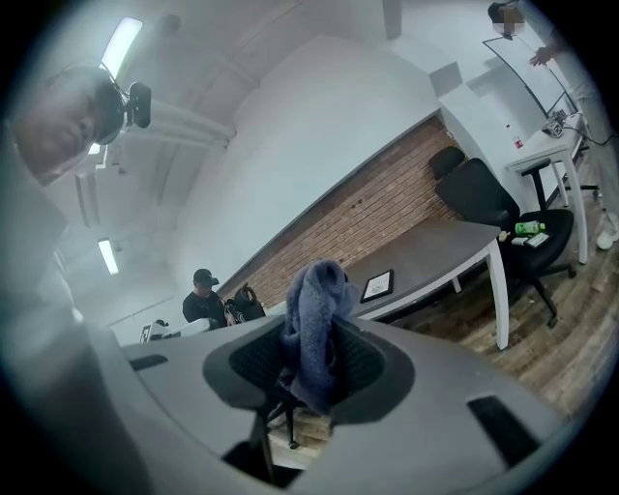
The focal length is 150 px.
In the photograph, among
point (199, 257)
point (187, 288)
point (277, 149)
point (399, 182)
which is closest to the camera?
point (399, 182)

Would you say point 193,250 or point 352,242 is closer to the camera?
point 352,242

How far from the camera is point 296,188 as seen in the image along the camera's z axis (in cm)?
127.4

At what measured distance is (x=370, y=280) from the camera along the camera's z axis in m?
0.74

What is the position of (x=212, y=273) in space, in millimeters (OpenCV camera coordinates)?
(-1565, 468, 2114)

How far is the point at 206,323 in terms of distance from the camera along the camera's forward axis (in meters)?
0.18

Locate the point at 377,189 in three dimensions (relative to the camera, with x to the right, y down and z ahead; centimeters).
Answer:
(59.3, -46.7, 113.7)

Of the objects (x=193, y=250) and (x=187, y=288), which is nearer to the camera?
(x=193, y=250)

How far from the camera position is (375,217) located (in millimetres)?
1188

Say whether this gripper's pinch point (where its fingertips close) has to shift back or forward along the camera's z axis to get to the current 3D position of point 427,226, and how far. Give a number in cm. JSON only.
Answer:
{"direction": "forward", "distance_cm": 73.7}

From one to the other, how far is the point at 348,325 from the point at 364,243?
1276 millimetres

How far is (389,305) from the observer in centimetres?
51.0

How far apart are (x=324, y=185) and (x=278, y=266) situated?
1.05 m

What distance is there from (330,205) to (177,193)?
2.49 m

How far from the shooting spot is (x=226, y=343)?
5.7 cm

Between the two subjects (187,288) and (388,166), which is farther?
(187,288)

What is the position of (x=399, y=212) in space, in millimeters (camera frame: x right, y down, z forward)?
(772, -272, 1098)

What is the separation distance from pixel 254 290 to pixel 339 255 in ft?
4.34

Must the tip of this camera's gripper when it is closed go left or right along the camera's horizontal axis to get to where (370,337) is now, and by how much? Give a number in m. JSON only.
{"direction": "right", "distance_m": 0.041}

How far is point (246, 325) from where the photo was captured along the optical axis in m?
0.08

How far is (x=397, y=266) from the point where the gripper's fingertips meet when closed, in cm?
76.1

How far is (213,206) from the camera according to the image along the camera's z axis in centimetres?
178.4

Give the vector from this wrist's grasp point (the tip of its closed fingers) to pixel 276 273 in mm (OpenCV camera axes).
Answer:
(-383, 295, 1625)

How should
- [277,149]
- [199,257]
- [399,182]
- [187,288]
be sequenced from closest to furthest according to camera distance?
[399,182]
[277,149]
[199,257]
[187,288]

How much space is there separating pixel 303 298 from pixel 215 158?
91.60 inches

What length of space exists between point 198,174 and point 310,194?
1914 millimetres

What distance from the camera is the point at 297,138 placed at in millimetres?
1173
